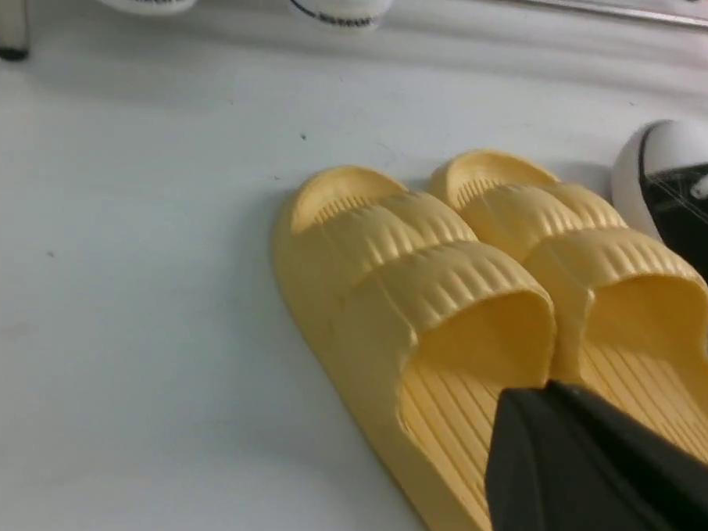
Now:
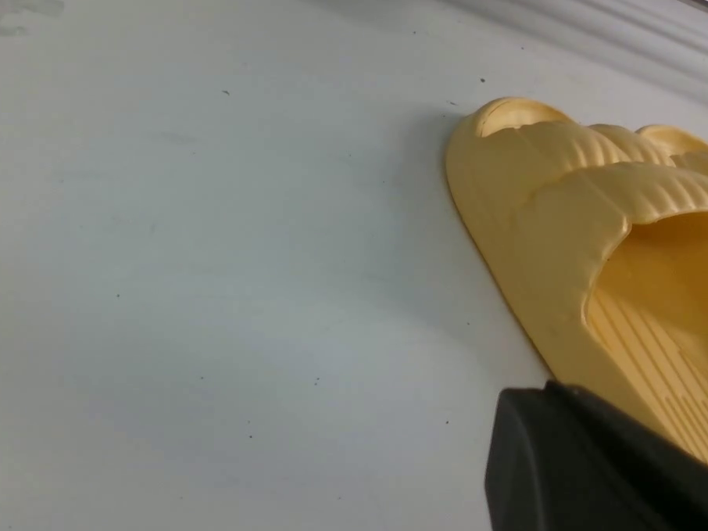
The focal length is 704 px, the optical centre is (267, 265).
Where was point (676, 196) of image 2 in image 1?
[454, 292]
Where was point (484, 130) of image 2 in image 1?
[298, 225]
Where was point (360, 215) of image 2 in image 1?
[198, 349]
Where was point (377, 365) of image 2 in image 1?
[228, 514]
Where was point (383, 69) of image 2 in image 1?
[205, 161]
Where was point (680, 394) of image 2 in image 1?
hidden
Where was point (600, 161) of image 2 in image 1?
[395, 253]
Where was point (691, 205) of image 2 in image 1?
[468, 296]
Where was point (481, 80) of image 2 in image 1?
[305, 134]
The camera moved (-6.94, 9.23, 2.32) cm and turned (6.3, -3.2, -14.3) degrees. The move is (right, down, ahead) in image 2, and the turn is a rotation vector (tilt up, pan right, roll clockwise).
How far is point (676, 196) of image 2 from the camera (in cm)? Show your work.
Same point in image 1: (454, 292)
Lens distortion: small
With the camera's turn undone = (454, 292) rotated by (-6.3, 3.2, 14.3) degrees = (477, 422)
Shift in y = 422 - 196 = 226 px
Pixels from centre = 422 - 265 = 157 px
Depth = (focal length * move down - pixels from centre * move ahead) / shift = (704 * 9.23 - 157 * 2.32) / 226 = (6497.92 - 364.24) / 226 = 6133.68 / 226 = 27.1 cm
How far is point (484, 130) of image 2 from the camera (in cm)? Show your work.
Same point in image 1: (298, 225)
Lens distortion: small
With the camera's turn undone = (298, 225) rotated by (-6.3, 3.2, 14.3) degrees = (337, 316)
Shift in y = 316 - 130 = 186 px
Pixels from centre = 316 - 265 = 51 px
Depth = (focal length * move down - pixels from centre * move ahead) / shift = (704 * 9.23 - 51 * 2.32) / 186 = (6497.92 - 118.32) / 186 = 6379.6 / 186 = 34.3 cm
